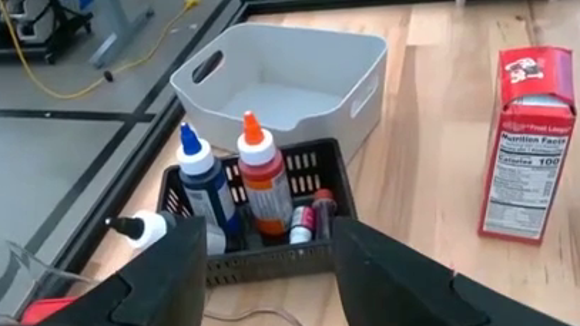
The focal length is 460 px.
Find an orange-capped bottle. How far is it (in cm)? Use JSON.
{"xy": [262, 170], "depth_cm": 34.9}
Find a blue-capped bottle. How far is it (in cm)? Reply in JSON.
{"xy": [203, 175], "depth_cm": 35.8}
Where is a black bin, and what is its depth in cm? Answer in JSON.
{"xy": [262, 258], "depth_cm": 34.3}
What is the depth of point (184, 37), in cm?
280.5
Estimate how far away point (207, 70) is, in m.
0.539
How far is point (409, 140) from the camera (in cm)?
44.8
